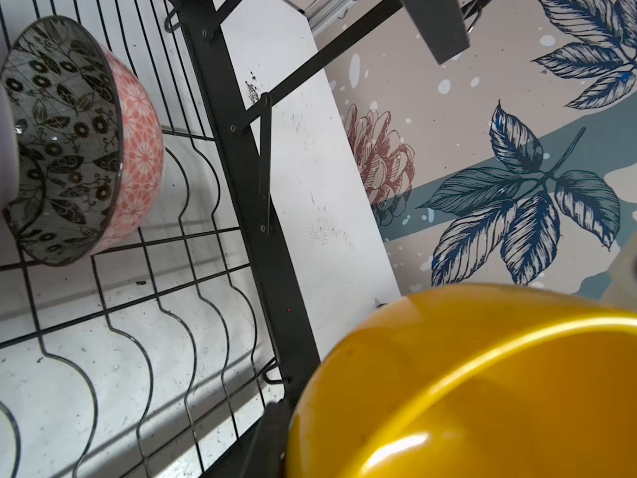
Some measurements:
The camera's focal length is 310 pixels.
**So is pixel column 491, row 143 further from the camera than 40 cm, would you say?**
Yes

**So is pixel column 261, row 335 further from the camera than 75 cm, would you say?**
No

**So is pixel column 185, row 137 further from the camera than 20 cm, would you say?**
Yes

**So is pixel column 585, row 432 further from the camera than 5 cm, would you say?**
Yes

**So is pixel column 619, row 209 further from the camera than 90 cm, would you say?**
No

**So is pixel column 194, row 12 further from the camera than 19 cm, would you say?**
Yes

